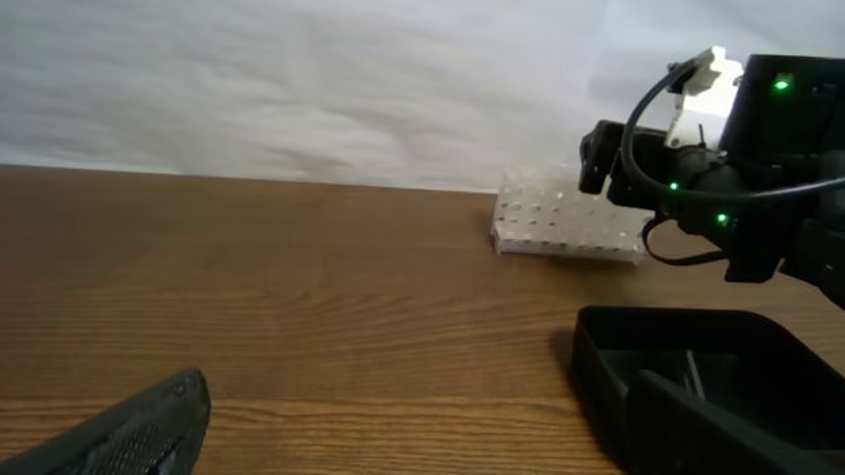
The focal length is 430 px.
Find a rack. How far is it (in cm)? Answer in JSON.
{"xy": [567, 219], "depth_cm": 48.6}
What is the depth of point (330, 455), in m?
0.269
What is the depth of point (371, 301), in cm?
40.6
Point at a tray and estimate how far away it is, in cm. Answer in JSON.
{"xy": [621, 346], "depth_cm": 36.8}
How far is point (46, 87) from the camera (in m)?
0.543
